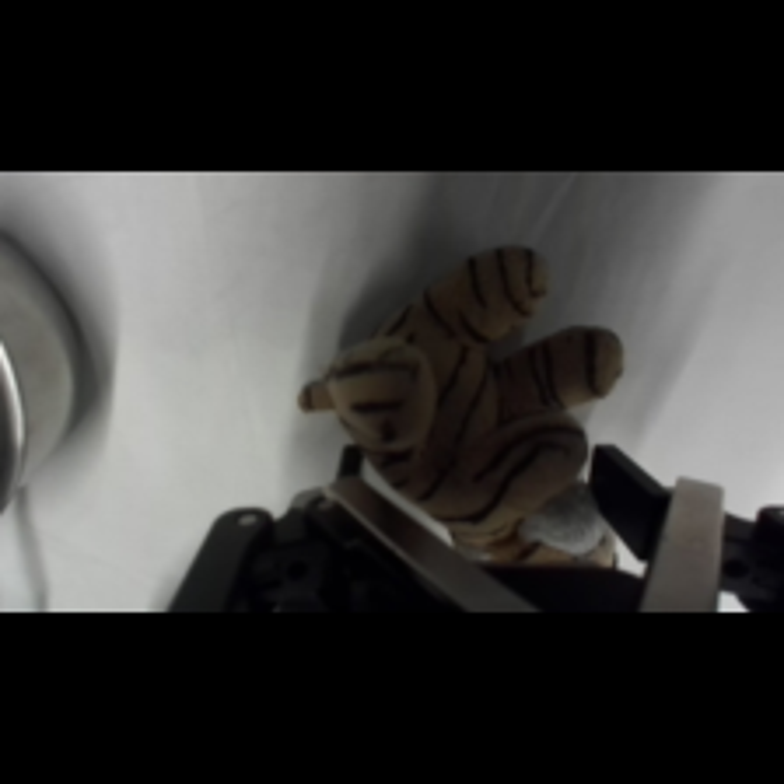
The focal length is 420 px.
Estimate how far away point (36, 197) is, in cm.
15.5
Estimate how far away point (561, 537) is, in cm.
13.8
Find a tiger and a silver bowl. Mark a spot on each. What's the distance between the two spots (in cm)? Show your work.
Tiger: pixel (470, 411), depth ≈ 13.7 cm
Silver bowl: pixel (33, 407), depth ≈ 13.6 cm
Gap across the image ≈ 14.1 cm
Depth gap = 13.7 − 13.6 = 0.1 cm
Straight-line distance = √(gap across the image² + depth gap²) = √(14.1² + 0.1²) = 14.1 cm
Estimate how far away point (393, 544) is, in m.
0.089
